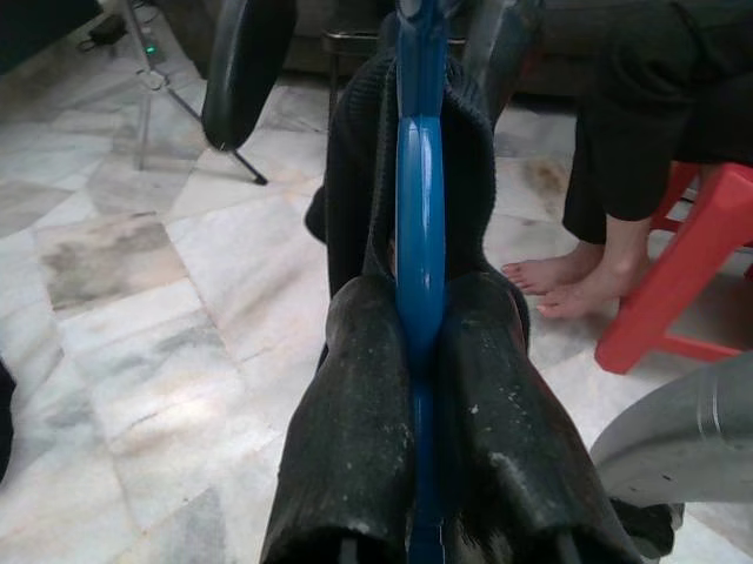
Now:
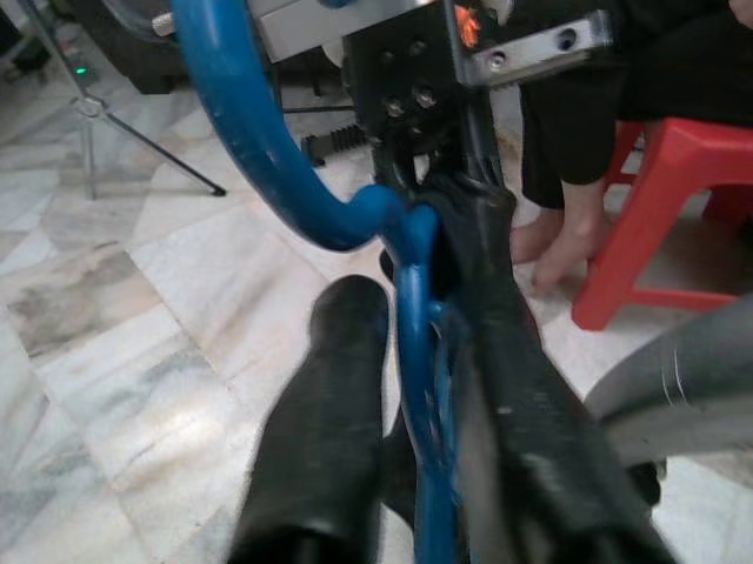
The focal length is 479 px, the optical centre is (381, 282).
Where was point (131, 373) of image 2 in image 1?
[146, 340]
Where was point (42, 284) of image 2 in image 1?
[78, 243]
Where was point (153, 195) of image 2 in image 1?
[197, 174]
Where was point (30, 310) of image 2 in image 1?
[61, 265]
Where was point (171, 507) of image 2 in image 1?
[162, 477]
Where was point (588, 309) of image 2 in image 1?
[613, 350]
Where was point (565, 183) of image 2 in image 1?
[610, 217]
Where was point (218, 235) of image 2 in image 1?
[252, 221]
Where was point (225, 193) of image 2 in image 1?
[266, 182]
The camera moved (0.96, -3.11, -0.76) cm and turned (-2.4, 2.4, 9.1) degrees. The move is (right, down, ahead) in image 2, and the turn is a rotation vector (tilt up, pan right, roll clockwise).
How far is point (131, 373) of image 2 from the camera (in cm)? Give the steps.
Match in image 1: (146, 340)
Lens distortion: small
Corrected for the turn = (146, 340) rotated by (2.4, -2.4, -9.1) degrees = (133, 359)
Shift in y = 359 - 373 = -14 px
Pixels from centre = 359 - 282 = 77 px
Depth = (focal length × move down - pixels from centre × move ahead) / shift = (479 × (-3.11) - 77 × (-0.76)) / (-14) = (-1489.69 - (-58.52)) / (-14) = -1431.17 / (-14) = 102.2 cm
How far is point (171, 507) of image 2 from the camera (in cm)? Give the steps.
Match in image 1: (162, 477)
Lens distortion: small
Corrected for the turn = (162, 477) rotated by (2.4, -2.4, -9.1) degrees = (174, 491)
Shift in y = 491 - 507 = -16 px
Pixels from centre = 491 - 282 = 209 px
Depth = (focal length × move down - pixels from centre × move ahead) / shift = (479 × (-3.11) - 209 × (-0.76)) / (-16) = (-1489.69 - (-158.84)) / (-16) = -1330.85 / (-16) = 83.2 cm
